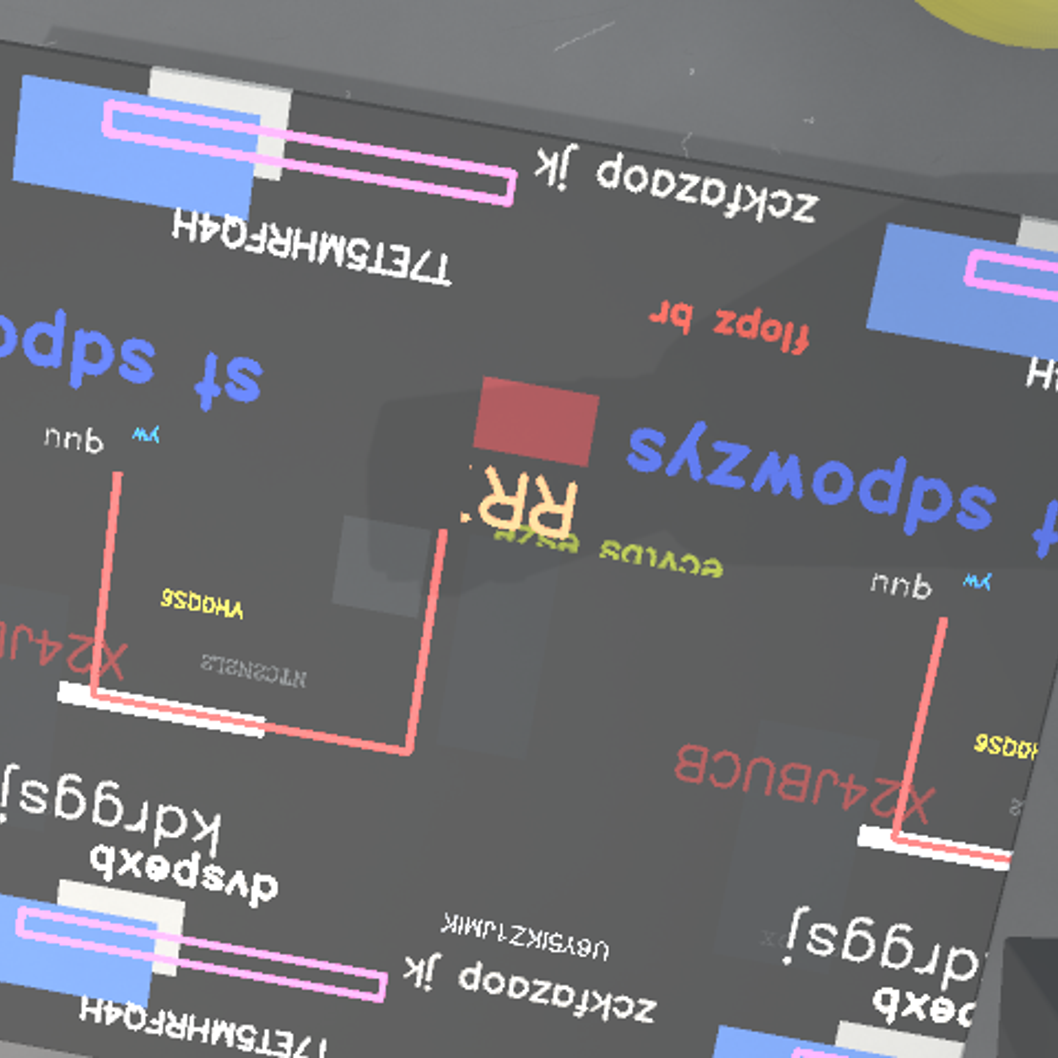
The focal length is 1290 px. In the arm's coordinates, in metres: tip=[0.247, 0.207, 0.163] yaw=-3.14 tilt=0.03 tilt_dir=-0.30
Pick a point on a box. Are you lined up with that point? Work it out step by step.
Box: pixel (483, 583)
Going straight down, the gripper lands at: (539, 665)
Offset right in the picture ~ -0.010 m
Offset up in the picture ~ 0.015 m
Picture right, in the arm's axes = (cos(yaw), sin(yaw)) = (cos(-3.14), sin(-3.14)) = (-1.000, -0.002)
Picture up, in the arm's axes = (-sin(yaw), cos(yaw)) = (0.002, -1.000)
Move = offset right * picture right + offset up * picture up = -0.010 * (-1.000, -0.002) + 0.015 * (0.002, -1.000) = (0.010, -0.015) m
Goal = tip + move = (0.247, 0.207) + (0.010, -0.015) = (0.257, 0.192) m
Length of the move = sqrt(0.010**2 + (-0.015)**2) = 0.018 m
Lined up (within 0.02 m)? 0.018 < 0.02, so yes
